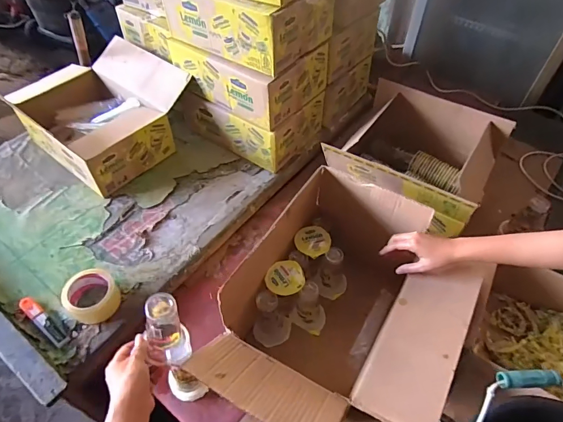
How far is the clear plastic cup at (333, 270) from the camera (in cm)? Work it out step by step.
Edges: (330, 248), (335, 299)
Actual size across the view ≈ 11.0 cm
Size in the image = √((335 - 330)² + (299 - 248)²) = 51 px
Focal length ≈ 380 px
Distance = focal length · actual size / size in the image = 380 · 11.0 / 51 = 82.0 cm
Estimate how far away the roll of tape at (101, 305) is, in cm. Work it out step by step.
Edges: (60, 296), (121, 296)
Actual size across the view ≈ 12.1 cm
Size in the image = 121 - 60 = 61 px
Distance = focal length · actual size / size in the image = 380 · 12.1 / 61 = 75.4 cm
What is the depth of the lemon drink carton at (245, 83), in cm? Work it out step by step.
Edges: (171, 61), (328, 65)
Actual size across the view ≈ 40.8 cm
Size in the image = √((328 - 171)² + (65 - 61)²) = 157 px
Distance = focal length · actual size / size in the image = 380 · 40.8 / 157 = 98.8 cm
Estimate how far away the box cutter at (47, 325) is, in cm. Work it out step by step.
Edges: (22, 298), (67, 343)
Actual size across the view ≈ 12.5 cm
Size in the image = √((67 - 22)² + (343 - 298)²) = 64 px
Distance = focal length · actual size / size in the image = 380 · 12.5 / 64 = 74.2 cm
